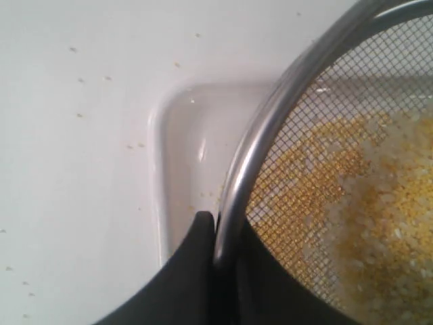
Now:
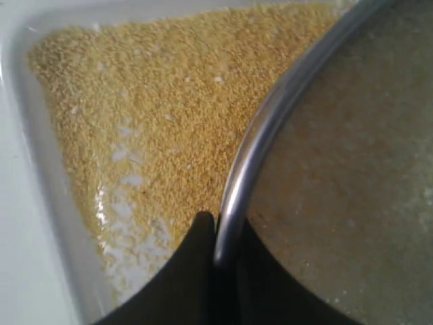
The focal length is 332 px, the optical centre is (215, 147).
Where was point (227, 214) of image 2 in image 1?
moved
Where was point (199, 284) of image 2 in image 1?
on the gripper
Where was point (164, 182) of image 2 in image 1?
hidden
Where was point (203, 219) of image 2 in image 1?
on the gripper
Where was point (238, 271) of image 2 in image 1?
on the gripper
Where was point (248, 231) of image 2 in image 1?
on the gripper
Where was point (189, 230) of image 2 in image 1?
on the gripper
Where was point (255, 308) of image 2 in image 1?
on the gripper
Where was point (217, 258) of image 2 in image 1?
on the gripper
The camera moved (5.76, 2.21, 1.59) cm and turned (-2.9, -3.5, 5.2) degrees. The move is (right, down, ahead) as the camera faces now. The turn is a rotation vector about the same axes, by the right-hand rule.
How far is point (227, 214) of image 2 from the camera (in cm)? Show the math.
Same point in image 1: it moved, so can't triangulate
Depth ≈ 9.8 cm
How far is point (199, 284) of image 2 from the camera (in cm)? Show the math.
Same point in image 1: it moves with the camera, so can't triangulate
Depth ≈ 7.3 cm
